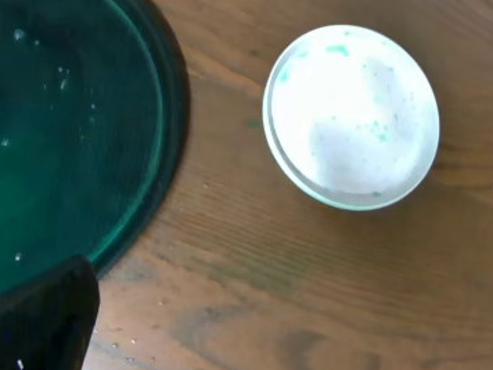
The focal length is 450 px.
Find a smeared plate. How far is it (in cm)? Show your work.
Location: (349, 103)
Endpoints: (351, 27), (351, 209)
Size in the image = 209 - 27 = 182 px
Actual size: about 18.8 cm
Depth = focal length * actual size / size in the image = 450 * 18.8 / 182 = 46.5 cm
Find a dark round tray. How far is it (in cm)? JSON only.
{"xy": [29, 82], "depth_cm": 38.3}
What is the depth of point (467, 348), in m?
0.436
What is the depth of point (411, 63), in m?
0.480
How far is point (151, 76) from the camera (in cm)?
41.5
